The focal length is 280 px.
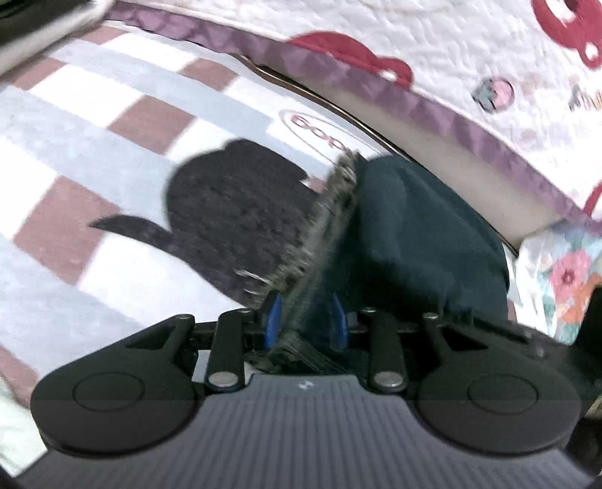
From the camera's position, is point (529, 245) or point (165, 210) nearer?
point (165, 210)

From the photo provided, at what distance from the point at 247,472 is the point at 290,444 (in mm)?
11

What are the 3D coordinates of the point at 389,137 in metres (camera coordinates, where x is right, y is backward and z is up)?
(0.138, -0.422, 0.156)

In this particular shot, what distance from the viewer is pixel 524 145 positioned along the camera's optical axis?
1.255 feet

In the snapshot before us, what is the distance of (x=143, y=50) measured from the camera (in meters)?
0.230

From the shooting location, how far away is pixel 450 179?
17.90 inches

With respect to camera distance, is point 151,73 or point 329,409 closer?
point 329,409

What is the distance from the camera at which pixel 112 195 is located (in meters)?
0.166

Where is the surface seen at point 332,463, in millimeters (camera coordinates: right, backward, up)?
(5, -37, -40)

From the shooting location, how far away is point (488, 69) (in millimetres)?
312

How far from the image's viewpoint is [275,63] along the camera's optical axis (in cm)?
35.7

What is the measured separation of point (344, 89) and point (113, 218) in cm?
35.5

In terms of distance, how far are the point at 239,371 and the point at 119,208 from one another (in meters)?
0.160

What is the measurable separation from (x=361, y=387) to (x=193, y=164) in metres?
0.224

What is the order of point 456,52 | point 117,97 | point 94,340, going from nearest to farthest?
point 94,340
point 117,97
point 456,52

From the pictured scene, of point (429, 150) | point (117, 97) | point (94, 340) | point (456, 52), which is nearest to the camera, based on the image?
point (94, 340)

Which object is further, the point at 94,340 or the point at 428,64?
the point at 428,64

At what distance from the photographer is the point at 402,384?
58 mm

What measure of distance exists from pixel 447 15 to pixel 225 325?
0.448 m

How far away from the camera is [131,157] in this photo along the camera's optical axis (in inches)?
7.35

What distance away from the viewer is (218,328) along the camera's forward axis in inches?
3.45

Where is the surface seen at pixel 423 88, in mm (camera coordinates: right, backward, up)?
(182, -361, 222)

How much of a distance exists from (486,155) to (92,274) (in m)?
0.561
